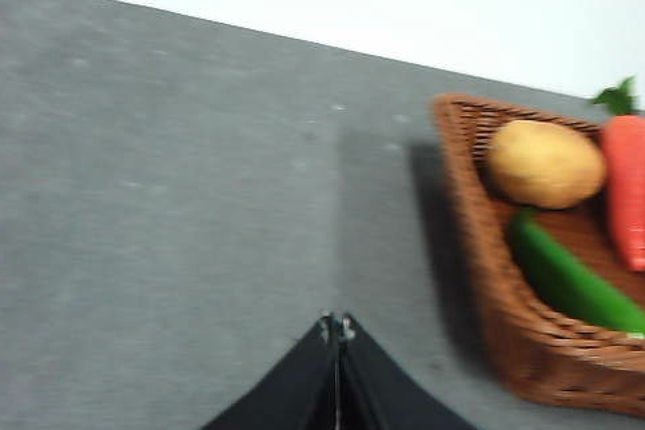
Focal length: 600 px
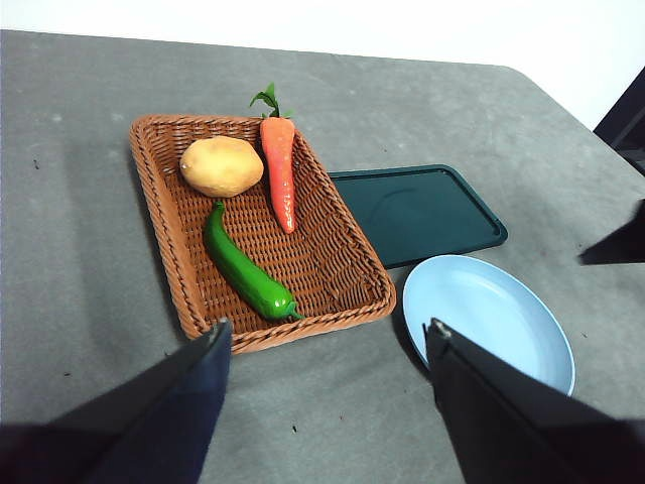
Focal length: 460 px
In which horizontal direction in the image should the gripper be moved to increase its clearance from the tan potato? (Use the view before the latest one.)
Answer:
Left.
